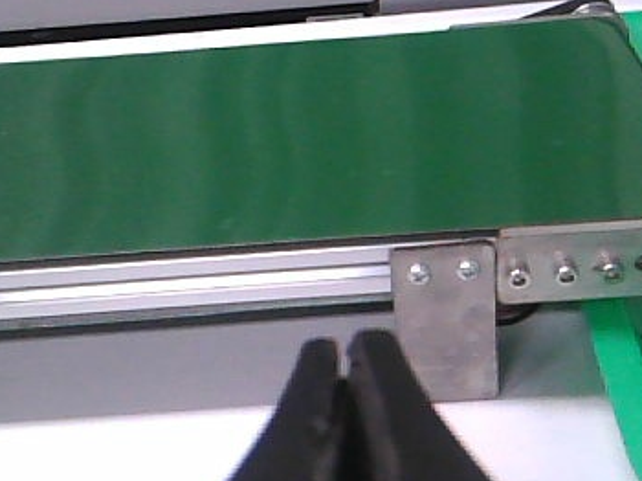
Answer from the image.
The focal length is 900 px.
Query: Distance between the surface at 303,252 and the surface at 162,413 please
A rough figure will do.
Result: Best guess: 0.09 m.
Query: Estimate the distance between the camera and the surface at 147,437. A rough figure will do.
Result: The depth is 0.33 m.
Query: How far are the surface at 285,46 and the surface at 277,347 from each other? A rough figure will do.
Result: Somewhere around 0.14 m.
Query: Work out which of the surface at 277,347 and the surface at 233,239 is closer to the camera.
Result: That's the surface at 233,239.
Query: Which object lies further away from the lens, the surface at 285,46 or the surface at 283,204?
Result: I think the surface at 285,46.
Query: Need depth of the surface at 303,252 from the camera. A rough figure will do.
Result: 0.29 m from the camera.
